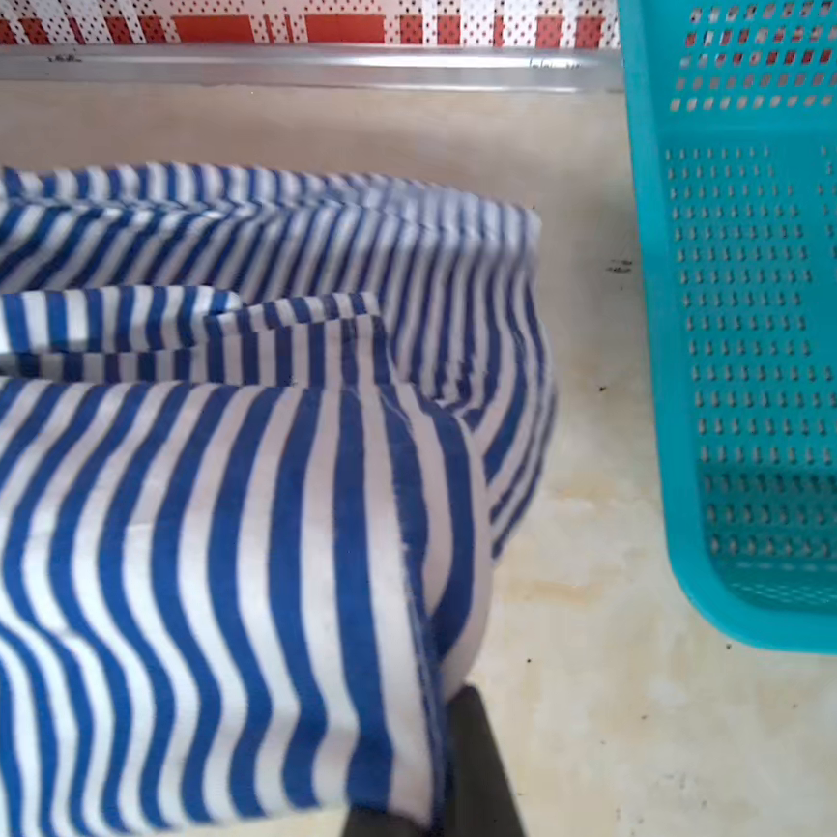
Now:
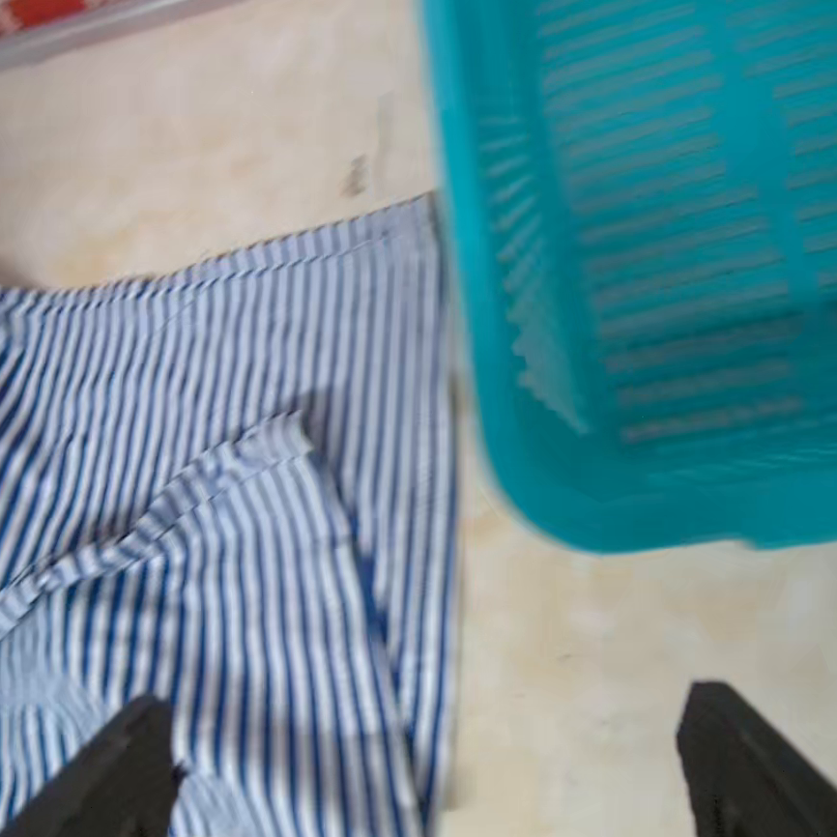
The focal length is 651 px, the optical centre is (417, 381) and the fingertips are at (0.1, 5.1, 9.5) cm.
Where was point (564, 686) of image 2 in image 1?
[640, 741]
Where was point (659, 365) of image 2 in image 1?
[744, 494]
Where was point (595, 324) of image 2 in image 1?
[700, 450]
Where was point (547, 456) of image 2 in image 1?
[710, 555]
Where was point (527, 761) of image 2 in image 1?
[603, 798]
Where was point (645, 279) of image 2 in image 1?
[740, 424]
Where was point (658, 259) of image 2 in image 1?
[751, 410]
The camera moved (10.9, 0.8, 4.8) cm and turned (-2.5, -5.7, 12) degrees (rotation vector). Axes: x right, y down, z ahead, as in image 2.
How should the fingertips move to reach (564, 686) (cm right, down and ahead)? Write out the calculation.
Match in image 1: (640, 741)
Lens distortion: small
Without the rotation = (640, 741) rotated by (2.5, 5.7, -12) degrees = (779, 659)
Parallax in x = 779 - 564 = 215 px
Pixels from centre = 779 - 417 = 362 px
Depth = (focal length · move right - pixels from centre · move ahead) / parallax = (651 · 10.9 - 362 · 4.8) / 215 = (7095.9 - 1737.6) / 215 = 5358.3 / 215 = 24.9 cm
Right of the camera ≈ 5.7 cm
Down from the camera ≈ 10.9 cm
From the fingertips = (right, down, depth) - fingertips = (5.7, 10.9, 24.9) - (0.1, 5.1, 9.5) = (5.6, 5.8, 15.4) cm
Between the fingers? no
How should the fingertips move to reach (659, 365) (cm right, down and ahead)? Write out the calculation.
Match in image 1: (744, 494)
Lens distortion: small
Without the rotation = (744, 494) rotated by (2.5, 5.7, -12) degrees = (842, 390)
Parallax in x = 842 - 659 = 183 px
Pixels from centre = 842 - 417 = 425 px
Depth = (focal length · move right - pixels from centre · move ahead) / parallax = (651 · 10.9 - 425 · 4.8) / 183 = (7095.9 - 2040) / 183 = 5055.9 / 183 = 27.6 cm
Right of the camera = (x - centre x) · depth / focal length = (659 - 417) · 27.6 / 651 = 10.3 cm
Down from the camera = (y - centre y) · depth / focal length = (365 - 381) · 27.6 / 651 = -0.7 cm
From the fingertips = (right, down, depth) - fingertips = (10.3, -0.7, 27.6) - (0.1, 5.1, 9.5) = (10.2, -5.8, 18.1) cm
Between the fingers? no
